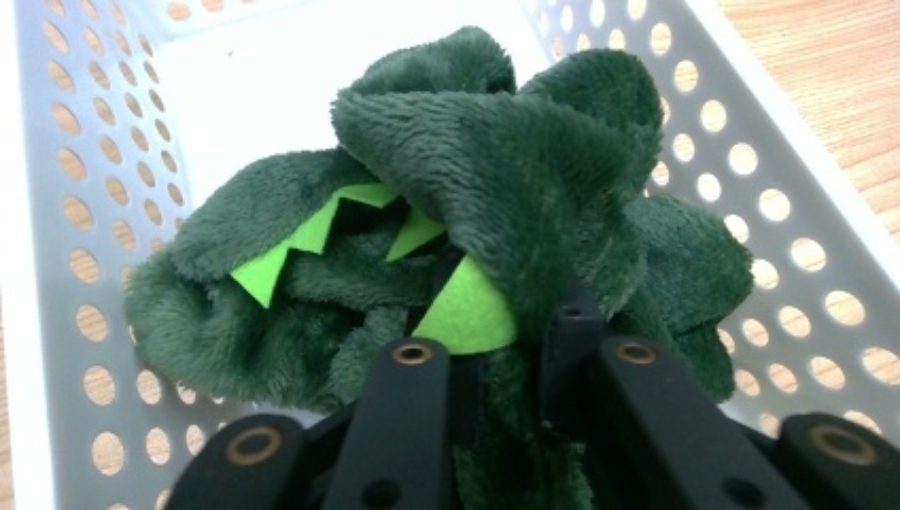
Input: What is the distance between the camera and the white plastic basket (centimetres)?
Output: around 14.2 cm
